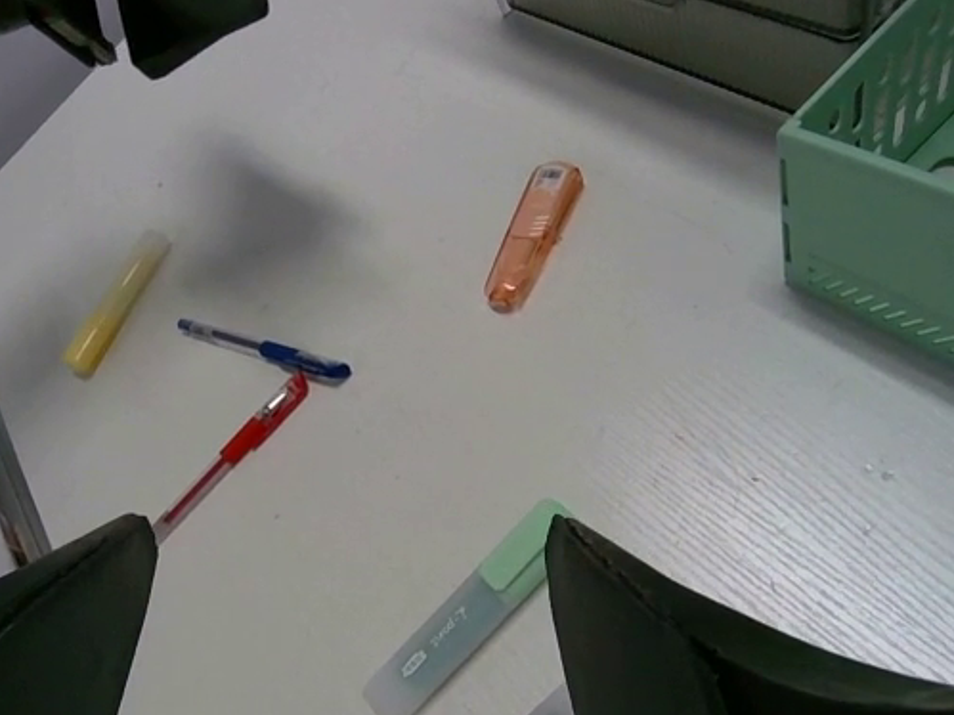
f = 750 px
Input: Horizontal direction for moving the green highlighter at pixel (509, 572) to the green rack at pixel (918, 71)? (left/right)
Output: right
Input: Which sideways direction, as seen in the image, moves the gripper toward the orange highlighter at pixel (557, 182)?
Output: right
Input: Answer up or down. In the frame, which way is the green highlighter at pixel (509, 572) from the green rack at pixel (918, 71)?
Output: down
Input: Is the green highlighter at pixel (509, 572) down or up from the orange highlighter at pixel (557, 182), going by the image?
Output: down
